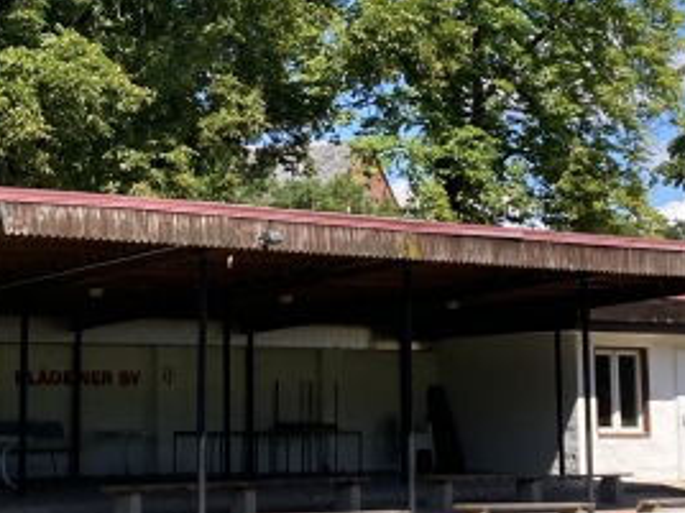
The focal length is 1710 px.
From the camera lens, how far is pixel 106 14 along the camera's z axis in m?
25.2

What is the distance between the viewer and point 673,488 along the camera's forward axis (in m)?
25.7

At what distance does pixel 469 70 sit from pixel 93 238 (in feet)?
63.2

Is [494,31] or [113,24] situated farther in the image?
[494,31]

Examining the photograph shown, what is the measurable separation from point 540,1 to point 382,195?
2109 centimetres

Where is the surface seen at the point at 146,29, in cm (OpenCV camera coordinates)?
(-297, -346, 2580)

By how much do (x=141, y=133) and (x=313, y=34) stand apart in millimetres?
5120

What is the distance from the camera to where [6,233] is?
13.6 meters

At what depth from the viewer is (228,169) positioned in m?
27.6

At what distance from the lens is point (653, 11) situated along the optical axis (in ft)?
109

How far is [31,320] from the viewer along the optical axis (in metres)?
24.1

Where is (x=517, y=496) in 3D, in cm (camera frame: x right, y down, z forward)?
(228, 313, 2250)

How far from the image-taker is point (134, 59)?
82.7 ft

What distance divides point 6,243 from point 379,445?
13.9 m

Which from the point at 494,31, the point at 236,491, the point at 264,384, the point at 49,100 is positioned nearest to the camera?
the point at 236,491

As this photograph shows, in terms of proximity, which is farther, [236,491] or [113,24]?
[113,24]

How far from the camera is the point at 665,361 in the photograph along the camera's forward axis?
90.0 ft

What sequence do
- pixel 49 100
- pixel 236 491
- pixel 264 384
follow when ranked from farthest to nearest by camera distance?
1. pixel 264 384
2. pixel 49 100
3. pixel 236 491

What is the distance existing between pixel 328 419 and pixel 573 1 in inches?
395

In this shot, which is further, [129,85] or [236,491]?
[129,85]

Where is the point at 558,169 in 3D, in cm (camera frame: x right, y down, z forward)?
(412, -166, 3280)

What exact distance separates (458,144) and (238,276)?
1276cm

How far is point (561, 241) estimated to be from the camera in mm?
17697
